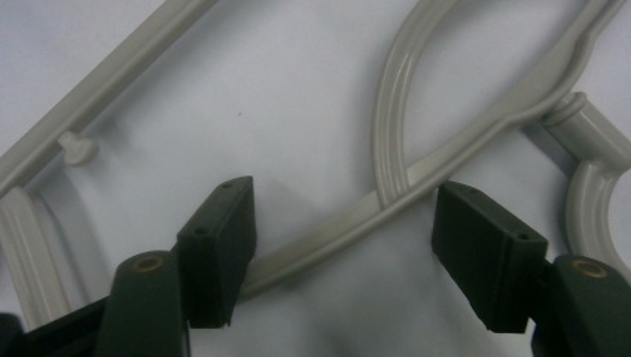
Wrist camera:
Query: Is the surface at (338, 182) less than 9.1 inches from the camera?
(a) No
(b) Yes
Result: b
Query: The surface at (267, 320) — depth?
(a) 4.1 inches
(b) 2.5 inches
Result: a
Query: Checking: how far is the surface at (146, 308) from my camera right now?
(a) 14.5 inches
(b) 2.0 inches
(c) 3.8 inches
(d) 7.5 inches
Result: b
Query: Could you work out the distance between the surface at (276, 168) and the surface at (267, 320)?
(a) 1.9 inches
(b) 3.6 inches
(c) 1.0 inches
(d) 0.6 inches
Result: a
